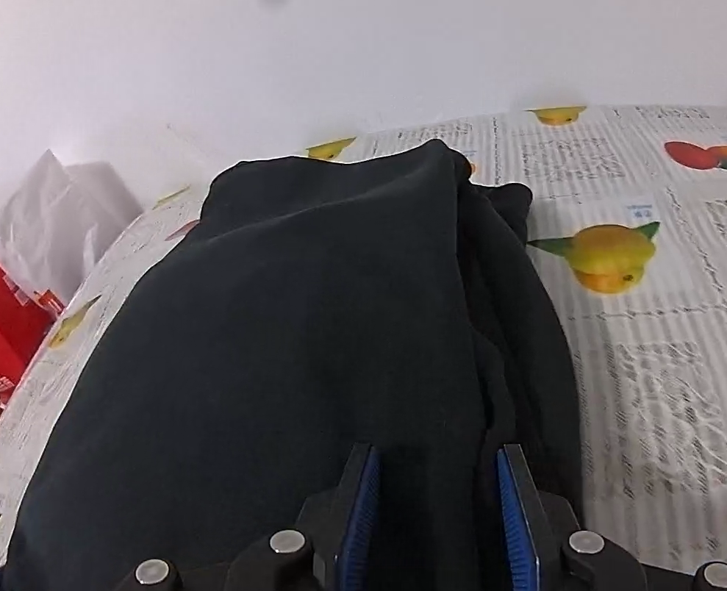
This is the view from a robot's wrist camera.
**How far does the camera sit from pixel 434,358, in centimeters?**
12.7 cm

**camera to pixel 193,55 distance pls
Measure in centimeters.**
47.5 cm

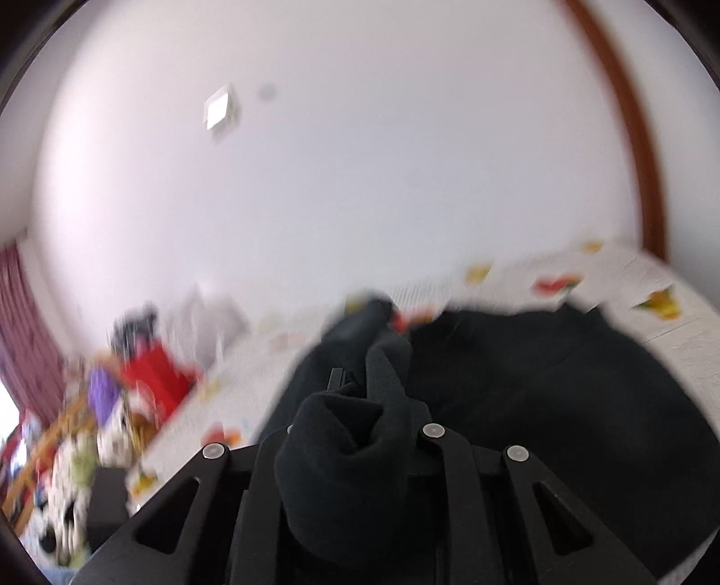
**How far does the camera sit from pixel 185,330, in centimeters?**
62.4 cm

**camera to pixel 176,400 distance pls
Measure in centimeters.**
65.0 cm

